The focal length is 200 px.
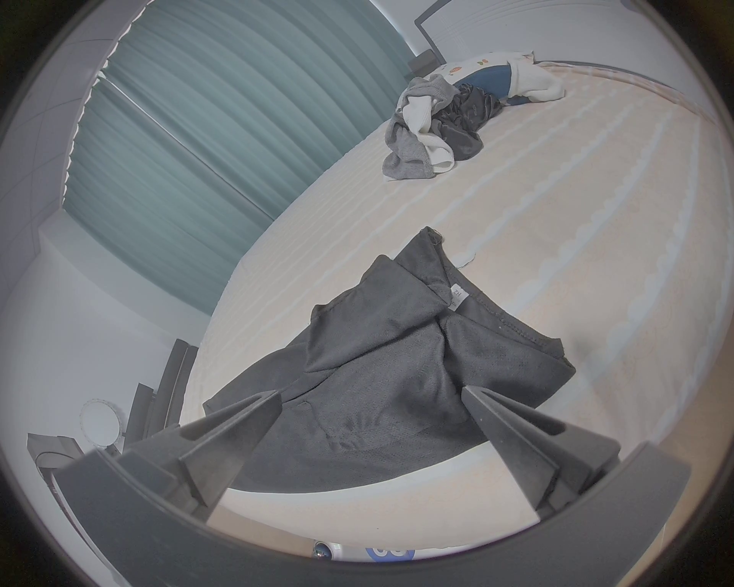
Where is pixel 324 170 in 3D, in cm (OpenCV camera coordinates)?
(-33.6, -97.1, 140.1)

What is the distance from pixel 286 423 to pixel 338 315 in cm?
15.9

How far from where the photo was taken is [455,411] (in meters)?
0.123

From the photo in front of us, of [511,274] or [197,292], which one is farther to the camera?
[197,292]

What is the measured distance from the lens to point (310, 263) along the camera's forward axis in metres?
0.432

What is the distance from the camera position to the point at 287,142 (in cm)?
121.6

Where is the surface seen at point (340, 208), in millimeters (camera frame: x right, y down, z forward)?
(-73, -230, 514)

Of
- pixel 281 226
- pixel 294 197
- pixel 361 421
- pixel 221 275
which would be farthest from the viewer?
pixel 221 275

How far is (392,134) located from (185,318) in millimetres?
2767

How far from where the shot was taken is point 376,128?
4.106 ft

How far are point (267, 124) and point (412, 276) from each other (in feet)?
5.634

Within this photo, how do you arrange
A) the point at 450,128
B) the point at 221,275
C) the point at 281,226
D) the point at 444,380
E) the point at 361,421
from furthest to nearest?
the point at 221,275 → the point at 281,226 → the point at 450,128 → the point at 361,421 → the point at 444,380

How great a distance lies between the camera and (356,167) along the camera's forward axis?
0.690 m

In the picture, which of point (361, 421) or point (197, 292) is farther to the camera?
point (197, 292)

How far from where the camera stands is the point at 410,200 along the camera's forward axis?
1.031ft

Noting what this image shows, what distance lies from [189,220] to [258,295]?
1.670 m

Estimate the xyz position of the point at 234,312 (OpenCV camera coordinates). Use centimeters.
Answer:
(-53.8, 7.6, 71.7)

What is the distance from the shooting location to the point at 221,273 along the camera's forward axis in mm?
1831

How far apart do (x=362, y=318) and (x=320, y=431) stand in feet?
0.435

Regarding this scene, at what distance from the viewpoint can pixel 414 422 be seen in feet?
0.440

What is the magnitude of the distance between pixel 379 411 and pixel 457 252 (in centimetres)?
17.7

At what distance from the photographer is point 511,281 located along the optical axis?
150mm

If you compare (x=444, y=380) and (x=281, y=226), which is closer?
(x=444, y=380)
